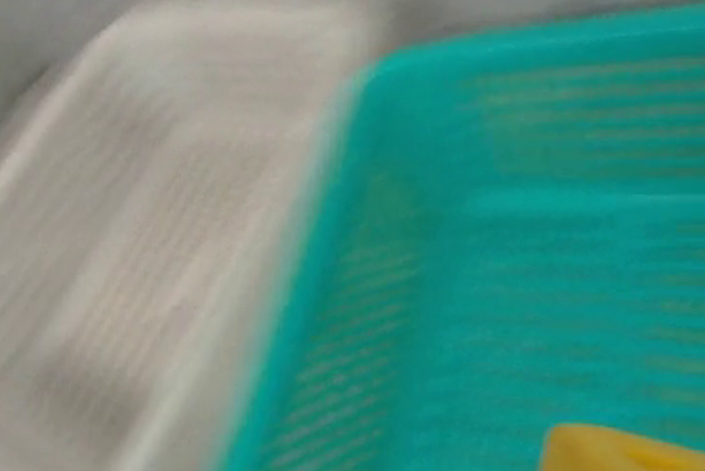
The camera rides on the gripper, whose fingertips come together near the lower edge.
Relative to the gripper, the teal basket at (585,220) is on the right.
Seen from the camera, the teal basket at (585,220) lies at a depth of 41.6 centimetres.
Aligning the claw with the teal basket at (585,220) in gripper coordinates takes 18.8 centimetres to the right and 12.4 centimetres down.
